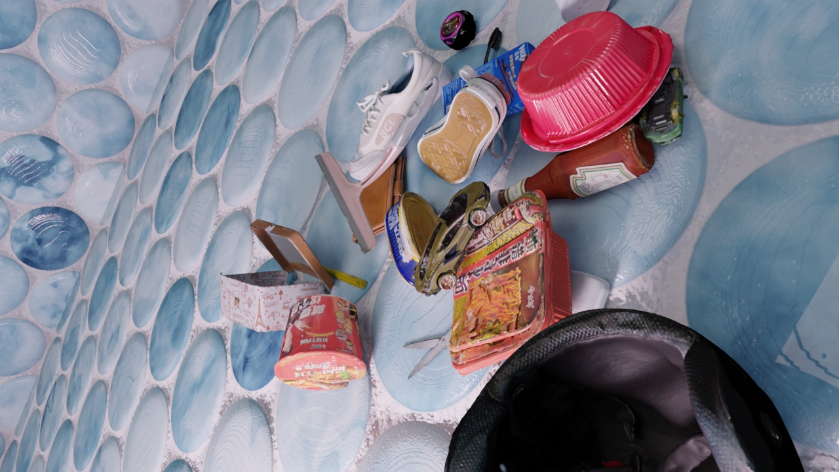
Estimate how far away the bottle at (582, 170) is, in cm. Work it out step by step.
Edges: (494, 206), (649, 141)
Real span ≈ 19.8 cm
Span in pixels = √((649 - 494)² + (206 - 141)²) = 168 px
Focal length ≈ 600 px
Depth = focal length · real span / span in pixels = 600 · 19.8 / 168 = 70.7 cm
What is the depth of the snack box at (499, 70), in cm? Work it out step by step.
Edges: (442, 97), (534, 48)
Real span ≈ 14.9 cm
Span in pixels = √((534 - 442)² + (97 - 48)²) = 104 px
Depth = focal length · real span / span in pixels = 600 · 14.9 / 104 = 86.0 cm
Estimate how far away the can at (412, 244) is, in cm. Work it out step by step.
Edges: (424, 198), (398, 272)
Real span ≈ 11.3 cm
Span in pixels = √((424 - 398)² + (272 - 198)²) = 78 px
Depth = focal length · real span / span in pixels = 600 · 11.3 / 78 = 86.9 cm
